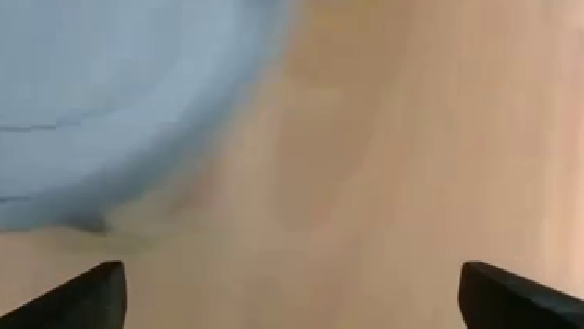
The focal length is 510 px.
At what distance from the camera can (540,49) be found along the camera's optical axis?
35.1cm

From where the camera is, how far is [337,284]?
0.949ft

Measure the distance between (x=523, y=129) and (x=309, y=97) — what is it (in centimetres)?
14.3

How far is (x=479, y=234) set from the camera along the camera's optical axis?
1.043 ft

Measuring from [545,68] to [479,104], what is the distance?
0.056m

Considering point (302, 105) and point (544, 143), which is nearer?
point (302, 105)

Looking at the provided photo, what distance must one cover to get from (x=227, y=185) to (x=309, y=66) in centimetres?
8.8

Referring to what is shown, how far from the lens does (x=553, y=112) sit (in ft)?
1.132

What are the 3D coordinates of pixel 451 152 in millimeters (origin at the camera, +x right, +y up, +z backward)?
(98, 7, -323)

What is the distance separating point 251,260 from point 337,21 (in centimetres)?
15.6

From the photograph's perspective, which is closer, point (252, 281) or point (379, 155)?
point (252, 281)

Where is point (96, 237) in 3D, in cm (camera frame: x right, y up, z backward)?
(-10.4, -3.9, -25.9)

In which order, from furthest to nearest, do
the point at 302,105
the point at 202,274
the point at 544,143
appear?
the point at 544,143 → the point at 302,105 → the point at 202,274

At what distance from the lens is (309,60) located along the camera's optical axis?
1.014ft

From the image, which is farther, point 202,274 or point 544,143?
point 544,143

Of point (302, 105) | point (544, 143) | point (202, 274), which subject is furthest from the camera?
point (544, 143)

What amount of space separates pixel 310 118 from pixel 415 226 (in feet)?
0.297

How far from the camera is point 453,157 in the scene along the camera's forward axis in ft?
1.058

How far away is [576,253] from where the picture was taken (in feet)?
1.092

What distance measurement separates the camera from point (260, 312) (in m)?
0.274

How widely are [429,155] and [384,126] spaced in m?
0.034

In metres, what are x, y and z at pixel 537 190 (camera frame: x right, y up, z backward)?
(0.156, -0.017, -0.333)

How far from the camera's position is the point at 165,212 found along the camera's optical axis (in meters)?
0.270
